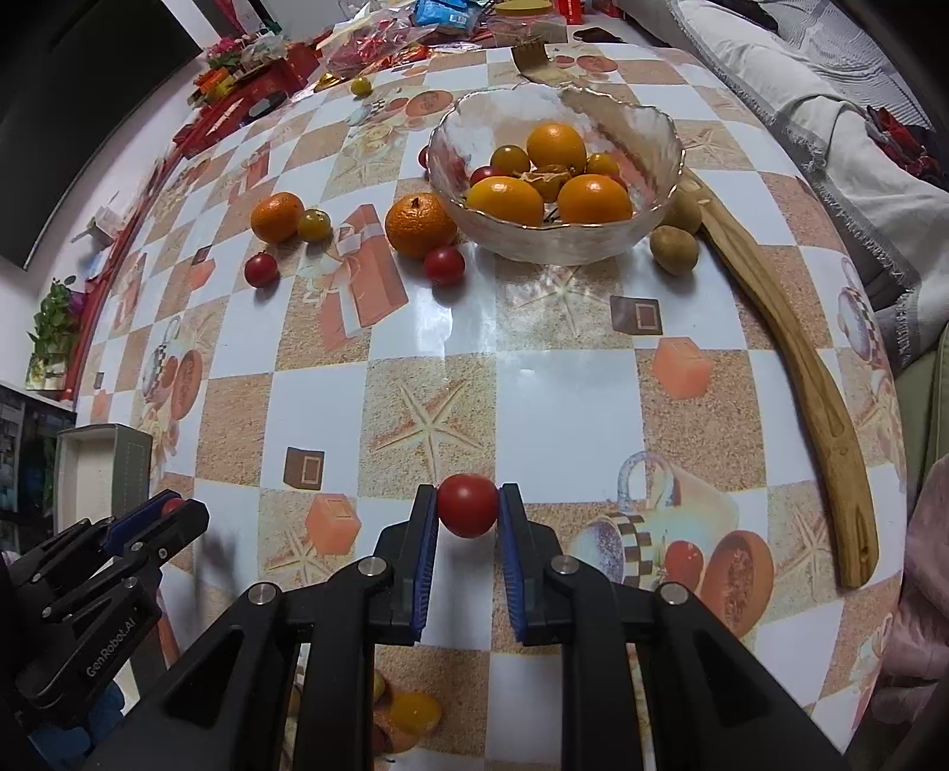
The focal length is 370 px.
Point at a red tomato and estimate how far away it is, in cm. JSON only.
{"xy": [443, 265], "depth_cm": 16.3}
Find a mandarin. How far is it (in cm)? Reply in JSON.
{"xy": [422, 226], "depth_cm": 16.0}
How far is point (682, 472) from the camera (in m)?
0.13
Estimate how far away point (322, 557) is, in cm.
15.4
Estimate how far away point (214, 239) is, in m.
0.25
